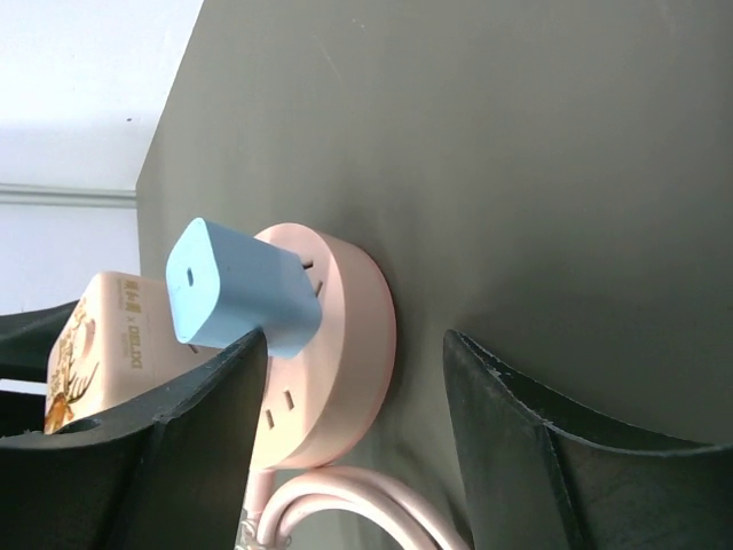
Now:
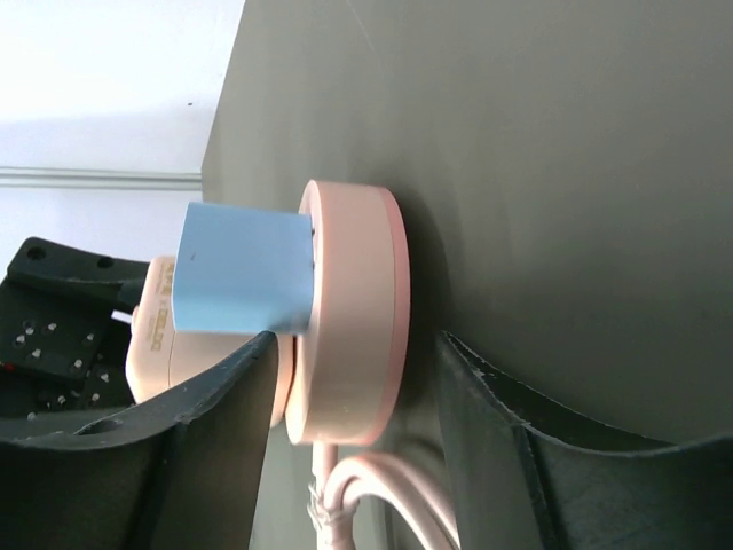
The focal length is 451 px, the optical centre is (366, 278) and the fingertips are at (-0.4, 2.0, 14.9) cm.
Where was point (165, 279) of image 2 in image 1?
[126, 295]
